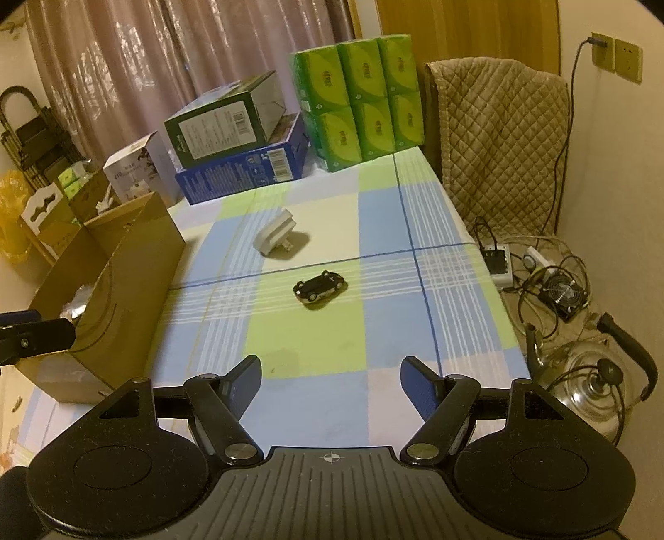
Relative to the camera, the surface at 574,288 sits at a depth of 61.4 cm.
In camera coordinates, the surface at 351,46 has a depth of 45.1 cm.
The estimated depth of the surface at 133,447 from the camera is 5.0 cm.
